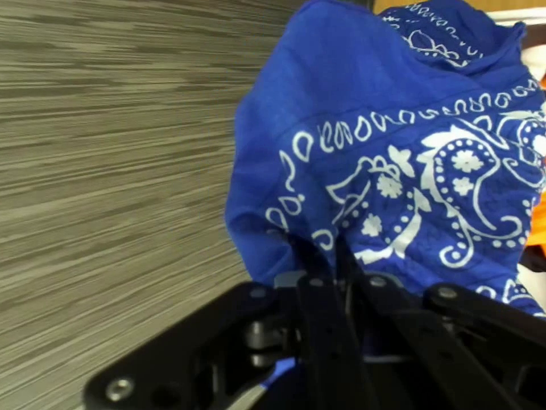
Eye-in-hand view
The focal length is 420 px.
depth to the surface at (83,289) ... 0.440 metres
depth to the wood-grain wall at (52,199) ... 0.402 metres
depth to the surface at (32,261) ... 0.395 metres
